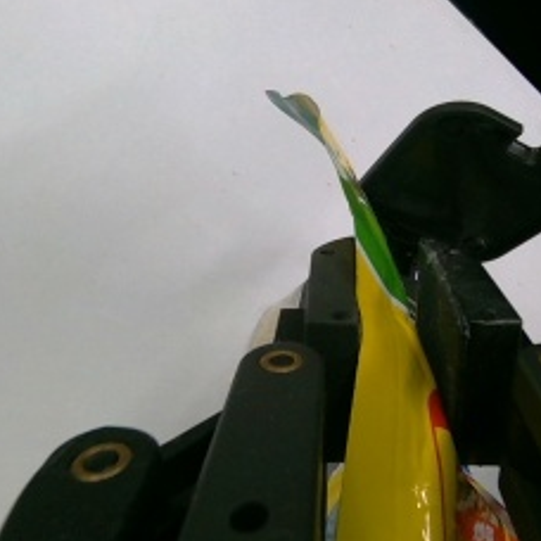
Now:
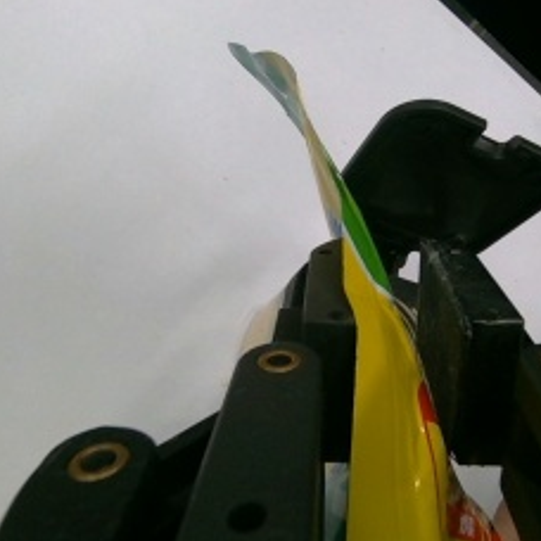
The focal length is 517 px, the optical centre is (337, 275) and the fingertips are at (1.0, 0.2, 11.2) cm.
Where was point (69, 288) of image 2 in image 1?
[73, 283]
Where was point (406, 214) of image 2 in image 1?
[425, 216]
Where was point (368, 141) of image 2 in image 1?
[398, 142]
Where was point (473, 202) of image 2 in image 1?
[494, 206]
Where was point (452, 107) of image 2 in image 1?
[488, 110]
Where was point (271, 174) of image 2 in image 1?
[280, 170]
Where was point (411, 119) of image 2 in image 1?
[445, 121]
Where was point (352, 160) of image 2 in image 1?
[379, 161]
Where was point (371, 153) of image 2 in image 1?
[400, 154]
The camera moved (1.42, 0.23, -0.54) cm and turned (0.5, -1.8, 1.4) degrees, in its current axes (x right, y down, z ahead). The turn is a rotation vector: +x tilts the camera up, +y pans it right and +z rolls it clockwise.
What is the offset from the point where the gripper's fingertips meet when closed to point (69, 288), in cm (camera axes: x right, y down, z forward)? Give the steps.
Same point in image 1: (73, 283)
Lens distortion: small
Without the rotation = (73, 283) rotated by (-0.5, 1.8, -1.4) degrees = (93, 294)
Parallax in x = 93 - 69 = 24 px
Pixels from centre = 93 - 337 = -244 px
Depth = (focal length * move right - pixels from centre * move ahead) / parallax = (517 * 1.42 - (-244) * (-0.54)) / 24 = (734.14 - 131.76) / 24 = 602.38 / 24 = 25.1 cm
Right of the camera = (x - centre x) * depth / focal length = (69 - 337) * 25.1 / 517 = -13.0 cm
Down from the camera = (y - centre y) * depth / focal length = (288 - 275) * 25.1 / 517 = 0.6 cm
From the fingertips = (right, down, depth) - fingertips = (-13.0, 0.6, 25.1) - (1.0, 0.2, 11.2) = (-14.0, 0.4, 13.9) cm
Between the fingers? no
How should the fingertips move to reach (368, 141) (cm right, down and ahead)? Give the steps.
Same point in image 1: (398, 142)
Lens distortion: small
Without the rotation = (398, 142) rotated by (-0.5, 1.8, -1.4) degrees = (411, 145)
Parallax in x = 411 - 368 = 43 px
Pixels from centre = 411 - 337 = 74 px
Depth = (focal length * move right - pixels from centre * move ahead) / parallax = (517 * 1.42 - 74 * (-0.54)) / 43 = (734.14 - (-39.96)) / 43 = 774.1 / 43 = 18.0 cm
Right of the camera = (x - centre x) * depth / focal length = (368 - 337) * 18.0 / 517 = 1.1 cm
Down from the camera = (y - centre y) * depth / focal length = (141 - 275) * 18.0 / 517 = -4.7 cm
From the fingertips = (right, down, depth) - fingertips = (1.1, -4.7, 18.0) - (1.0, 0.2, 11.2) = (0.1, -4.9, 6.8) cm
Between the fingers? no
